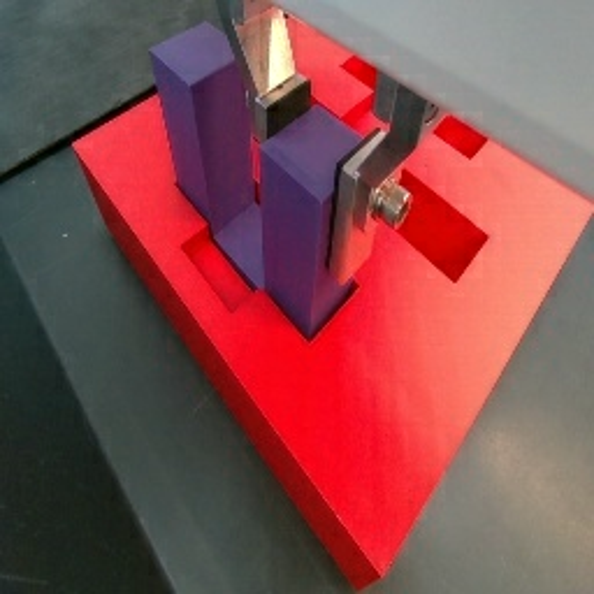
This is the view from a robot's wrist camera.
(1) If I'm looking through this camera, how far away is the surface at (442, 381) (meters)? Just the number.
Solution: 0.15
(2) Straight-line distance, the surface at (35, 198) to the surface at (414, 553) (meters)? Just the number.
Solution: 0.30
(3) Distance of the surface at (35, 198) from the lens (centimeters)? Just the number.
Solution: 27
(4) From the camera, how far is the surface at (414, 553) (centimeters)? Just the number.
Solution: 17
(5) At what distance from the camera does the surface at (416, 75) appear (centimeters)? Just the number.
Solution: 7
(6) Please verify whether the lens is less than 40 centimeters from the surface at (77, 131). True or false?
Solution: True
